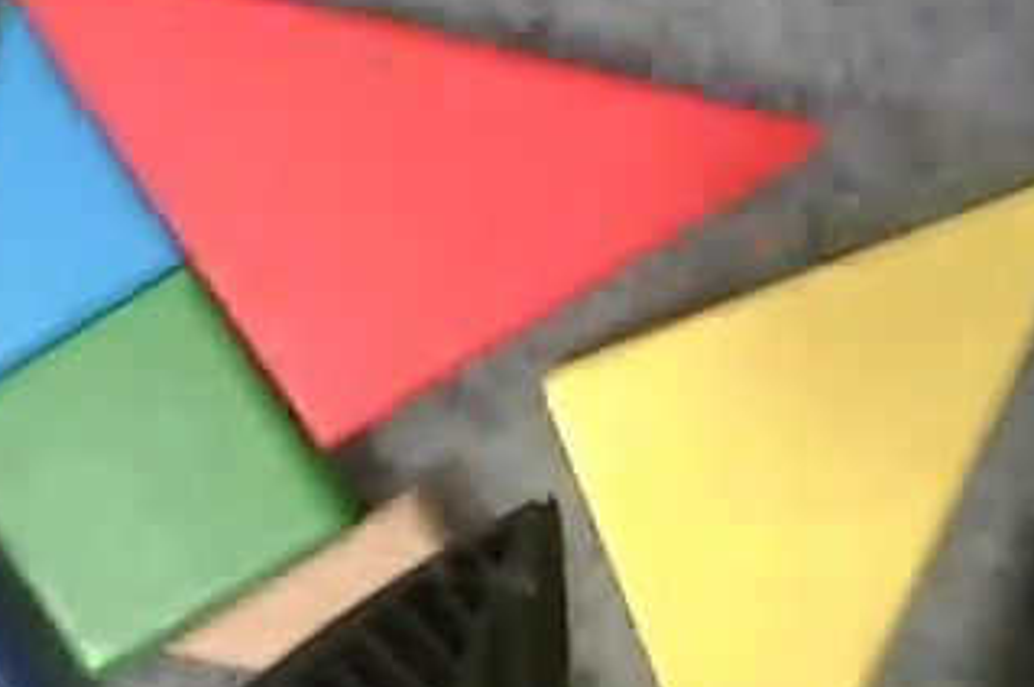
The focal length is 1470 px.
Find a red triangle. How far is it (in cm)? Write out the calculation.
Location: (387, 189)
Endpoints: (312, 430), (409, 26)
Size in pixels = √((409 − 312)² + (430 − 26)²) = 415 px
Real size ≈ 4.8 cm
Distance from the camera = focal length × real size ÷ size in pixels = 1470 × 4.8 ÷ 415 = 17.0 cm
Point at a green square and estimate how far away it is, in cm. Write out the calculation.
Location: (137, 465)
Endpoints: (62, 344), (227, 605)
Size in pixels = √((227 − 62)² + (605 − 344)²) = 309 px
Real size ≈ 3.6 cm
Distance from the camera = focal length × real size ÷ size in pixels = 1470 × 3.6 ÷ 309 = 17.1 cm
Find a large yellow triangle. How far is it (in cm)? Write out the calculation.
Location: (769, 448)
Endpoints: (567, 366), (935, 542)
Size in pixels = √((935 − 567)² + (542 − 366)²) = 408 px
Real size ≈ 4.9 cm
Distance from the camera = focal length × real size ÷ size in pixels = 1470 × 4.9 ÷ 408 = 17.7 cm
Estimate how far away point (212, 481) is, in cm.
17.1
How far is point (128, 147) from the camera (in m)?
0.168
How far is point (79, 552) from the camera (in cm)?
17.2
